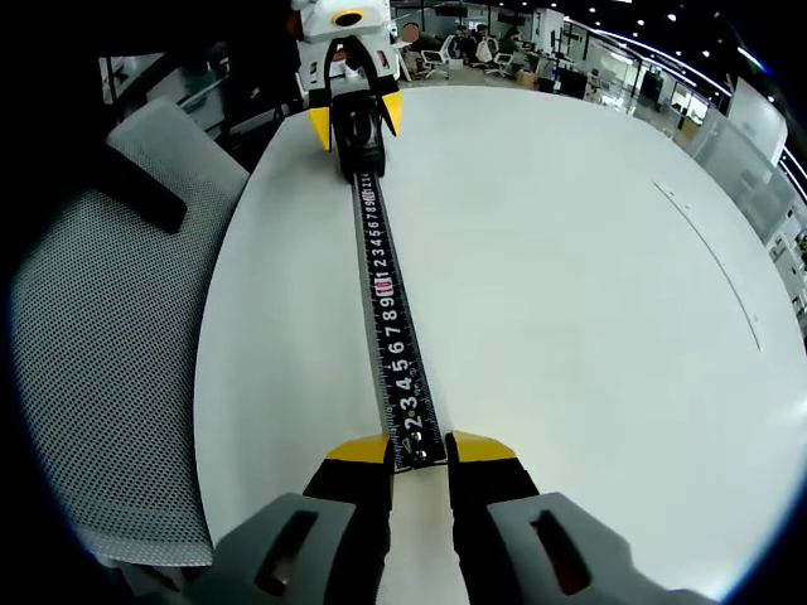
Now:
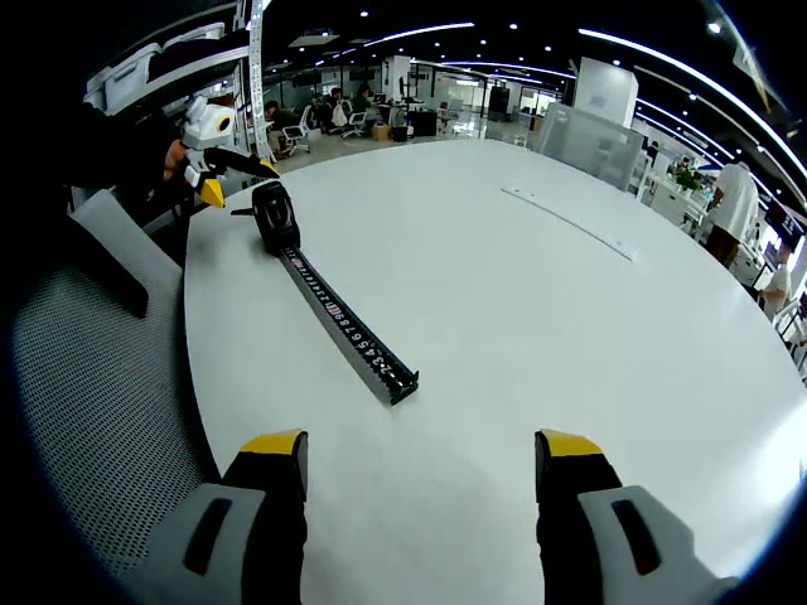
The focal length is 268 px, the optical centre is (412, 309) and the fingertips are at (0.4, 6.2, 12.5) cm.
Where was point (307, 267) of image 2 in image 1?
[378, 207]
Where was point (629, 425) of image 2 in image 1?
out of view
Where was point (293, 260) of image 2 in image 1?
[364, 192]
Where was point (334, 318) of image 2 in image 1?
[376, 294]
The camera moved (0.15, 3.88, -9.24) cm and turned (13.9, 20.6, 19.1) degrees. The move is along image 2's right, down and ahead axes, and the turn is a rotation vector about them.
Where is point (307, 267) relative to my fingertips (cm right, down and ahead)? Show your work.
Match in image 1: (378, 207)
Lens distortion: too large to triangulate
Depth ≈ 28.2 cm
Right of the camera ≈ -11.9 cm
Down from the camera ≈ -4.7 cm
Offset = (right, down, depth) - fingertips = (-11.9, -4.7, 28.2) - (0.4, 6.2, 12.5) = (-12.3, -10.9, 15.7) cm
Between the fingers? no
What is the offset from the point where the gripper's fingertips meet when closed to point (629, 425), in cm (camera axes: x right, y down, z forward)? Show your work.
Match in image 1: out of view, so can't triangulate
Depth ≈ 16.1 cm
Right of the camera ≈ 19.1 cm
Down from the camera ≈ 10.2 cm
Offset = (right, down, depth) - fingertips = (19.1, 10.2, 16.1) - (0.4, 6.2, 12.5) = (18.7, 4.0, 3.6) cm
Between the fingers? no
